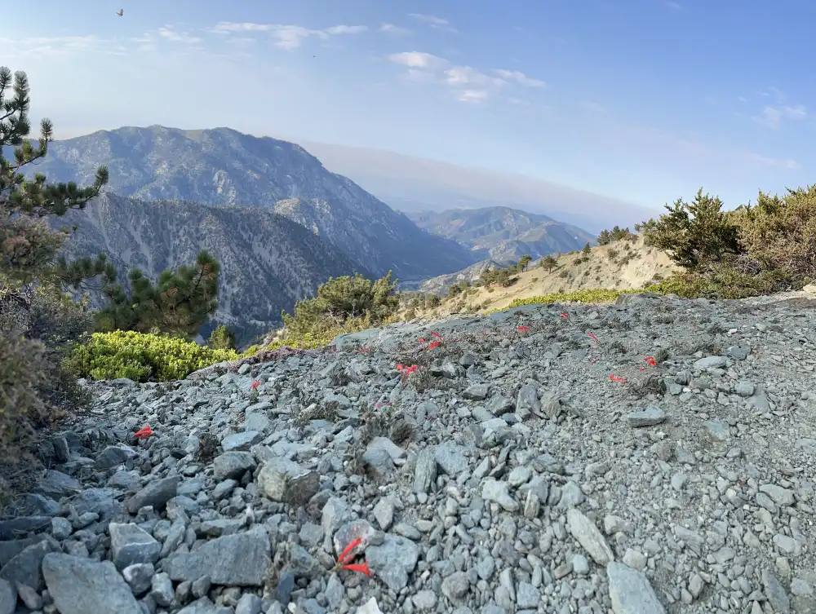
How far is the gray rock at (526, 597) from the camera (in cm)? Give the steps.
Edge pixels: (527, 582), (527, 609)
True size: about 21.5 cm
Apparent size = 609 - 582 = 27 px
Focal length: about 460 px
Depth = focal length * true size / apparent size = 460 * 21.5 / 27 = 366.3 cm
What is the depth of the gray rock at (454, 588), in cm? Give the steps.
Edge pixels: (456, 572), (456, 601)
True size: about 24.2 cm
Apparent size = 601 - 572 = 29 px
Depth = focal length * true size / apparent size = 460 * 24.2 / 29 = 383.9 cm
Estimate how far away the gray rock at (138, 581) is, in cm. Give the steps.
Edge pixels: (121, 572), (155, 572)
True size: about 25.9 cm
Apparent size = 155 - 121 = 34 px
Depth = focal length * true size / apparent size = 460 * 25.9 / 34 = 350.4 cm
